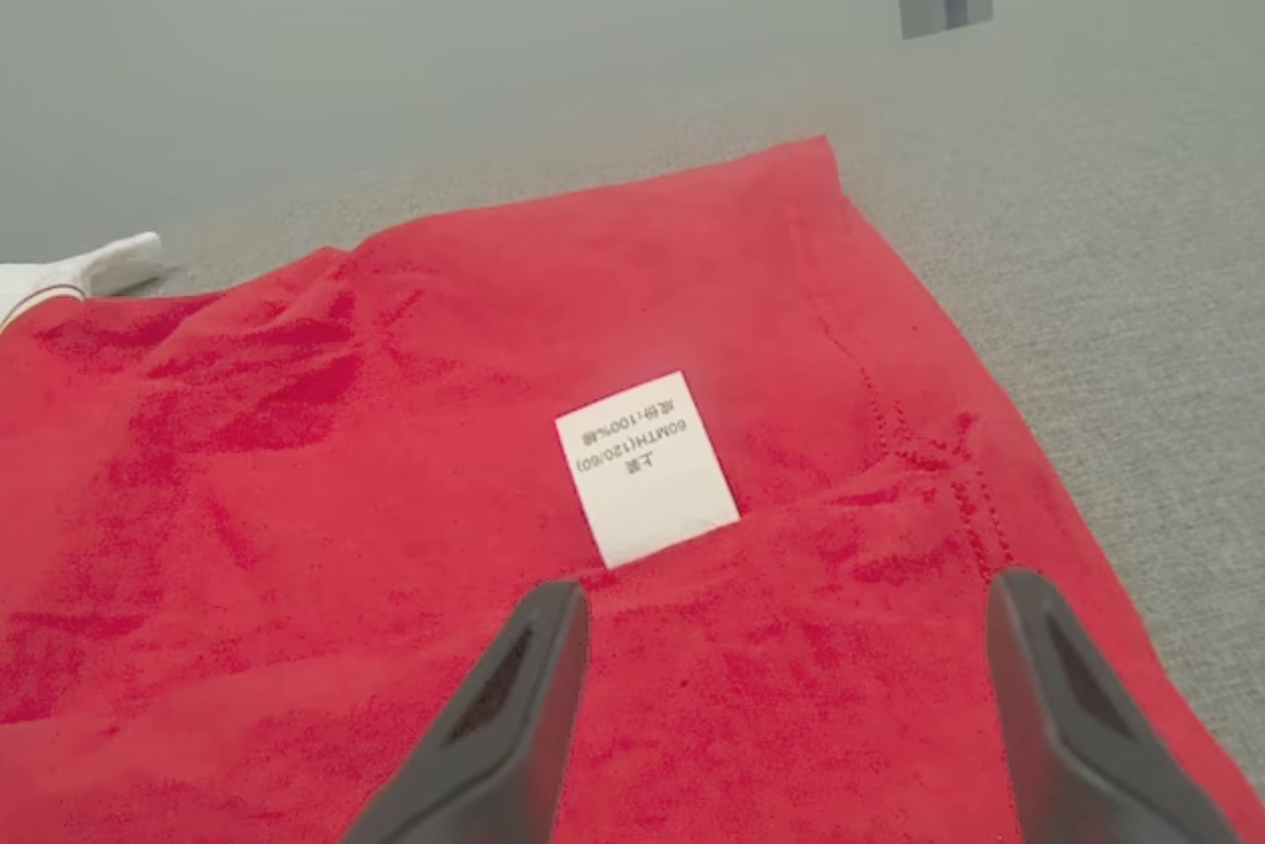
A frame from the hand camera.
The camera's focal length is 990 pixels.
1. More than 1 cm wide: is that true of the label?
Yes.
2. From the camera, how far is the label? Use cm. Just the number.
17.5
